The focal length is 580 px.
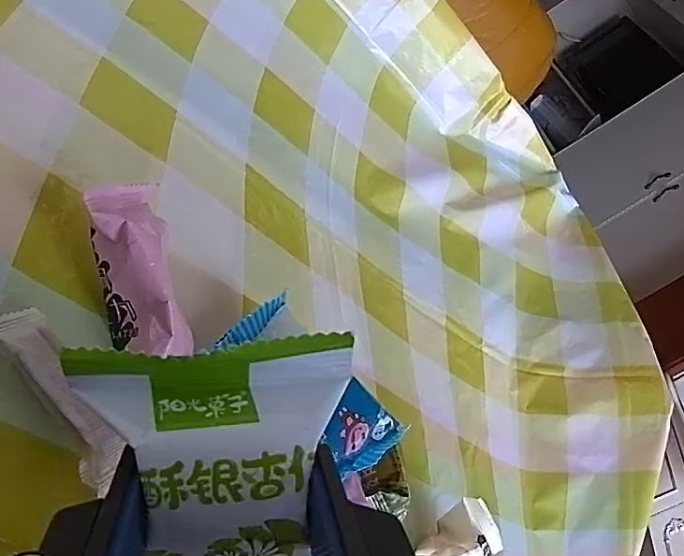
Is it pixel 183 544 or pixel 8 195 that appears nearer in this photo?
pixel 183 544

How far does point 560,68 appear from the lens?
2.992 metres

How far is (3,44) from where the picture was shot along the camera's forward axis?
0.743ft

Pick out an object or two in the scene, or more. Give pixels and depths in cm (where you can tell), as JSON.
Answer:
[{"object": "pale cream sachet", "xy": [48, 381]}, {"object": "pink wrapped sweet", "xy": [131, 280], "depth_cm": 19.0}, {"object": "blue cartoon-printed packet", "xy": [362, 434], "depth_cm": 22.6}, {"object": "green-and-white foil snack packet", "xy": [220, 447], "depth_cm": 10.1}]

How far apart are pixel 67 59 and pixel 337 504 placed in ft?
0.876

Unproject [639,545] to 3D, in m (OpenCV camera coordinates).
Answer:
(0.301, 0.244, 0.463)

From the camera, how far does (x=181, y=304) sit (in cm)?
24.4

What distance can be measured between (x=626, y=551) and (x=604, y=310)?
0.845 feet

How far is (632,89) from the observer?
2725mm

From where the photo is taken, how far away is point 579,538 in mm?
471

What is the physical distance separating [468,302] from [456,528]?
0.862 ft

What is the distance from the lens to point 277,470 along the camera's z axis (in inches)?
4.04

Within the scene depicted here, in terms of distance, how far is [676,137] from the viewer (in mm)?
2034

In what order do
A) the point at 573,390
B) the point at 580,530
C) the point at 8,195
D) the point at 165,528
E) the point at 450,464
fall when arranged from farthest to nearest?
the point at 573,390 → the point at 580,530 → the point at 450,464 → the point at 8,195 → the point at 165,528

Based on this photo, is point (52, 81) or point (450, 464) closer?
point (52, 81)

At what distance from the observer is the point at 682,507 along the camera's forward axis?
4.187ft

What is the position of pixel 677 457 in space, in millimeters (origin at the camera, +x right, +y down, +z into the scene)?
(956, 458, 1350)

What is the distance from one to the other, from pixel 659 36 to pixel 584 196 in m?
1.338
